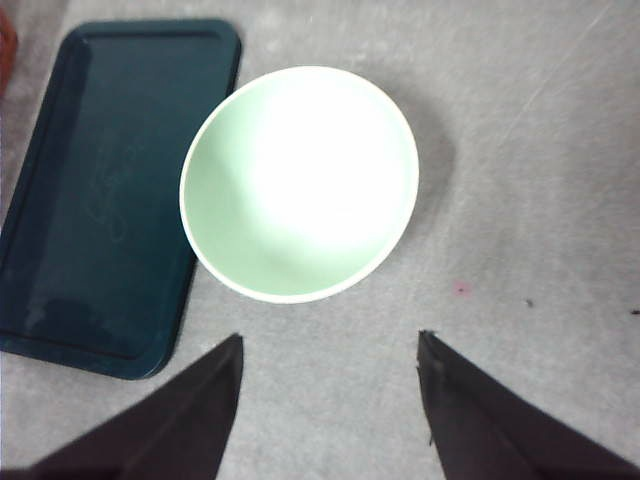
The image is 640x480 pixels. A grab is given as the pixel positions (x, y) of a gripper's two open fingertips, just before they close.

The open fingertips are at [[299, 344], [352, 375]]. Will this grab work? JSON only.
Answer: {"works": false, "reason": "misses"}

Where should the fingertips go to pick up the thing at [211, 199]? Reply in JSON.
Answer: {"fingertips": [[349, 166], [407, 85]]}

